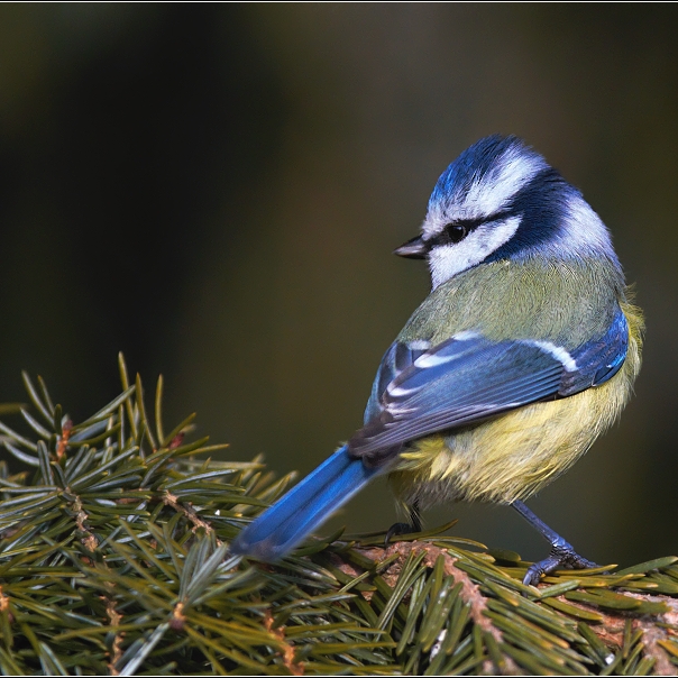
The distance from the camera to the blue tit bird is 20.9 cm.
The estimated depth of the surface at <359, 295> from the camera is 30.2 cm.
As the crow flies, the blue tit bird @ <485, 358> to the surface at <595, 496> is 9.4 cm.
